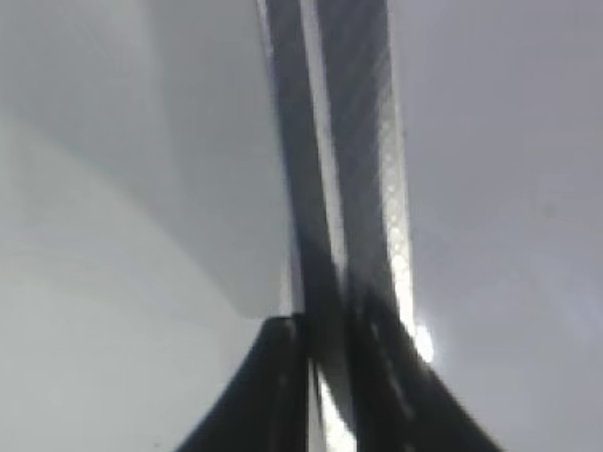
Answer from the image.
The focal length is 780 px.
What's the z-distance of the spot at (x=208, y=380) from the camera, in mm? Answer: 137 millimeters
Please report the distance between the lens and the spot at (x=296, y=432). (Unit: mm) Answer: 92 millimeters
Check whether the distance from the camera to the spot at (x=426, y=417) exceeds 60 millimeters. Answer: Yes
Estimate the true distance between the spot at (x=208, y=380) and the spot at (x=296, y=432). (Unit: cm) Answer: 5 centimeters
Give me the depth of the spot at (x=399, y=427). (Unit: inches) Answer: 3 inches
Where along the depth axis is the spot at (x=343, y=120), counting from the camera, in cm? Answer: 11 centimeters
